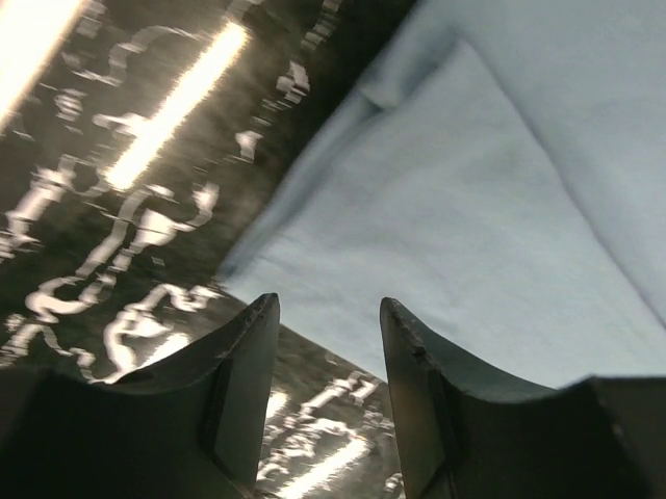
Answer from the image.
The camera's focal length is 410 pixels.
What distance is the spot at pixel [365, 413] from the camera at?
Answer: ~10.6 inches.
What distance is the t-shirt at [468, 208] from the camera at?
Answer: ~7.5 inches.
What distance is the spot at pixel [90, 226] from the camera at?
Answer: ~7.5 inches.
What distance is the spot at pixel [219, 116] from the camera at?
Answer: ~6.8 inches.
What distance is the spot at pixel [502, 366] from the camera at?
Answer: ~9.9 inches.
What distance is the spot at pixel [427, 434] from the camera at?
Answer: ~3.1 inches.
